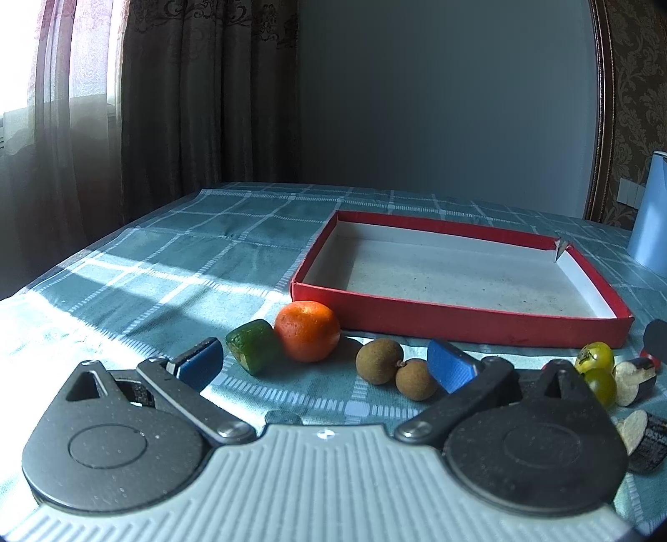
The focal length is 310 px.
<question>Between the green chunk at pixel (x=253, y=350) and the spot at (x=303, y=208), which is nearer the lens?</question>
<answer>The green chunk at pixel (x=253, y=350)</answer>
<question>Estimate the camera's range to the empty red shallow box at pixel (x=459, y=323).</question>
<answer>8.1 inches</answer>
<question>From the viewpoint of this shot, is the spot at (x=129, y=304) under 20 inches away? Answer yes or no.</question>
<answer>Yes</answer>
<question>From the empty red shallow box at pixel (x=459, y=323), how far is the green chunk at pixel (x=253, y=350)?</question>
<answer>5.6 inches</answer>
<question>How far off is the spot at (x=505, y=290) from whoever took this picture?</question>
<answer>11.1 inches</answer>
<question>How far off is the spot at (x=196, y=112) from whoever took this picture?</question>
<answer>30.6 inches</answer>
